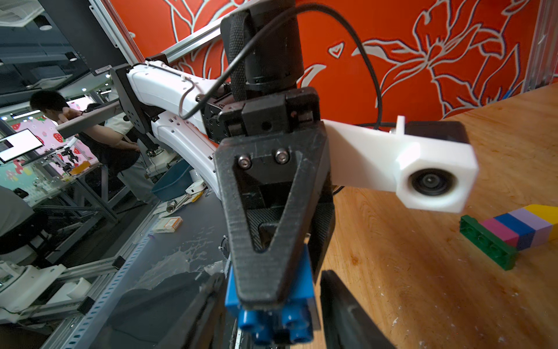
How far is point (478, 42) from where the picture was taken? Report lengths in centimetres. Approx. 54.7cm
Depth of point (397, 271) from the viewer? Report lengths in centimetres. Approx. 29.3cm
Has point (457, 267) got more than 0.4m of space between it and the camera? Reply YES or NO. NO
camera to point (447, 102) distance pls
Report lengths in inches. Approx. 24.3in
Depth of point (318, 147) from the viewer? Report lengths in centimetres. Approx. 10.9cm
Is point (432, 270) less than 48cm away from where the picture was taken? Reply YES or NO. YES
